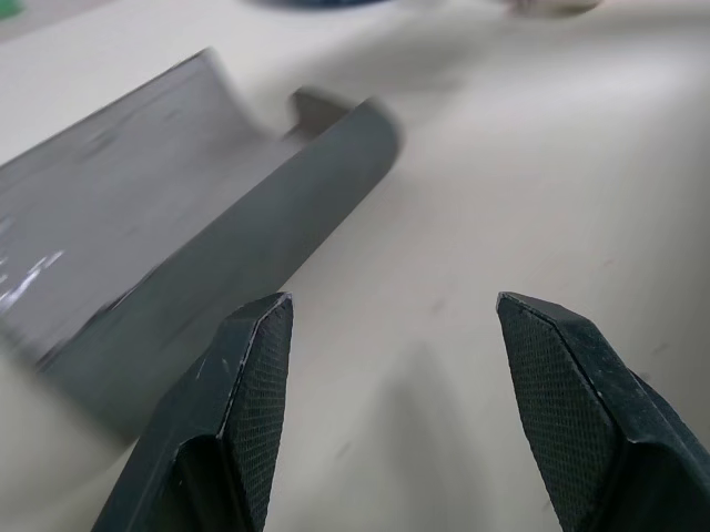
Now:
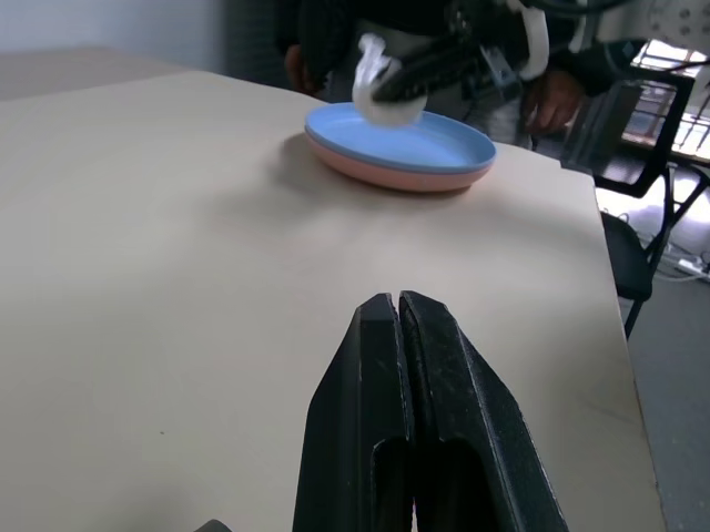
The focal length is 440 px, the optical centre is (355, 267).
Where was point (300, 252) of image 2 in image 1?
[478, 32]
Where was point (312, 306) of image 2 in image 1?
[495, 67]
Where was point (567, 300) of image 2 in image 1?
out of view
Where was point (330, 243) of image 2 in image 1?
[507, 22]
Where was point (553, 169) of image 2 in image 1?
out of view
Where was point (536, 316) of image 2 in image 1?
out of view
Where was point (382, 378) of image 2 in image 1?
on the gripper
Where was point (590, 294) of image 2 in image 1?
out of view
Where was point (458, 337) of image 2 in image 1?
on the gripper
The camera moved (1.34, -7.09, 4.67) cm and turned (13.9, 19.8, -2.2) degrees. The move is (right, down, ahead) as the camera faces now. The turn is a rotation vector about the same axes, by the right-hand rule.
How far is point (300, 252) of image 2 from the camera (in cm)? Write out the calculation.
In image 1: (478, 32)
Lens distortion: small
With the camera's turn undone = (478, 32) rotated by (-13.9, -19.8, 2.2) degrees = (324, 163)
Shift in y = 163 - 252 = -89 px
Pixels from centre = 163 - 267 = -104 px
Depth = (focal length × move down - pixels from centre × move ahead) / shift = (440 × (-7.09) - (-104) × 4.67) / (-89) = (-3119.6 - (-485.68)) / (-89) = -2633.92 / (-89) = 29.6 cm
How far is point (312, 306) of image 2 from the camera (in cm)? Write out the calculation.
In image 1: (495, 67)
Lens distortion: small
With the camera's turn undone = (495, 67) rotated by (-13.9, -19.8, 2.2) degrees = (338, 194)
Shift in y = 194 - 306 = -112 px
Pixels from centre = 194 - 267 = -73 px
Depth = (focal length × move down - pixels from centre × move ahead) / shift = (440 × (-7.09) - (-73) × 4.67) / (-112) = (-3119.6 - (-340.91)) / (-112) = -2778.69 / (-112) = 24.8 cm
